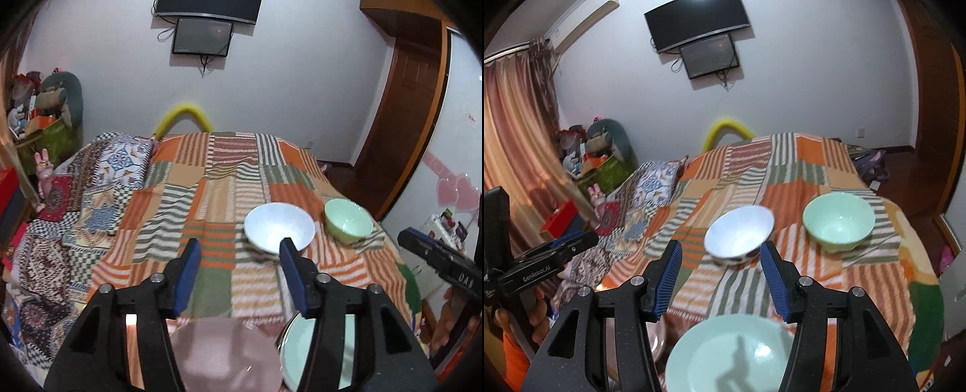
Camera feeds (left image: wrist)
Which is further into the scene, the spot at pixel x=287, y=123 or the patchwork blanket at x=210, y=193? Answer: The spot at pixel x=287, y=123 is farther.
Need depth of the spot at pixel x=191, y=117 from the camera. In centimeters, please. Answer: Approximately 135.0 cm.
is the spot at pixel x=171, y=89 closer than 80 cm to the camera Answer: nope
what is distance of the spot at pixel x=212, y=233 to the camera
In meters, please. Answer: Around 0.395 m.
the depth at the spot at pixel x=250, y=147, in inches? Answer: I'd say 29.3 in.
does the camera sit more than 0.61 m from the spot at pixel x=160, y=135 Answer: yep
